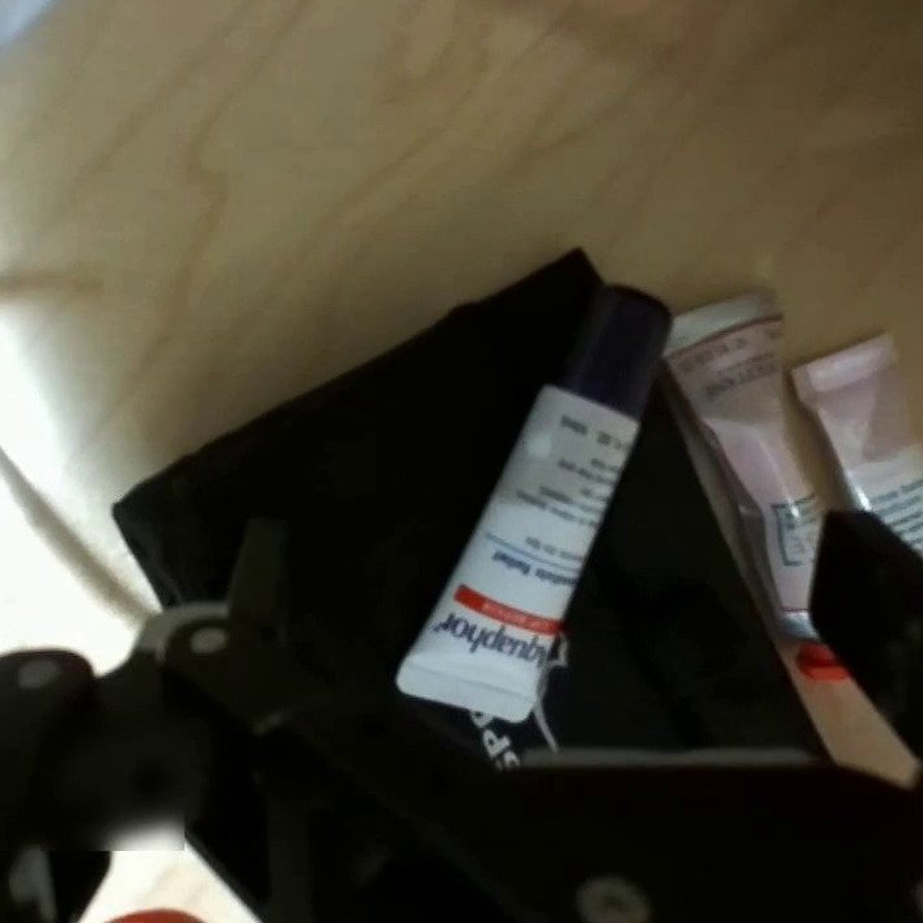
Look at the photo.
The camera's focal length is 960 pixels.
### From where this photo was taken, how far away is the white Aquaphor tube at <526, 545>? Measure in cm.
17 cm or so.

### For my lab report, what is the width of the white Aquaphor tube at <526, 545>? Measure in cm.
Close to 2 cm.

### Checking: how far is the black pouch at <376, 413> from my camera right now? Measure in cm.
It's about 18 cm away.

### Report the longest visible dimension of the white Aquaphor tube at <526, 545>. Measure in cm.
About 9 cm.

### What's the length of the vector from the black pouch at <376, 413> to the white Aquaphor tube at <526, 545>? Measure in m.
About 0.04 m.

